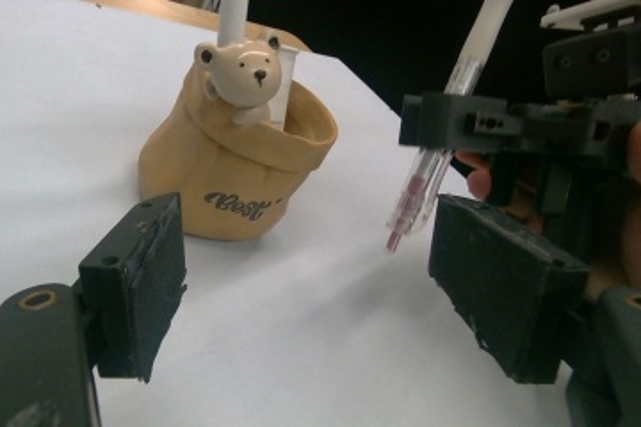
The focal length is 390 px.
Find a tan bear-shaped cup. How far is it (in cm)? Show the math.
Pixel: (235, 164)
Endpoints: (179, 97), (300, 184)
Span in the image = sqrt((300 - 179)**2 + (184 - 97)**2) = 149 px
Actual span ~ 7.1 cm
Depth = focal length * actual span / span in the image = 390 * 7.1 / 149 = 18.6 cm
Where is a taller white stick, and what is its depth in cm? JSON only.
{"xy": [230, 22], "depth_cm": 17.5}
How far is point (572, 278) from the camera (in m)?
0.068
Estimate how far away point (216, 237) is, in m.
0.202
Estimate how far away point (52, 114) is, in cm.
21.4
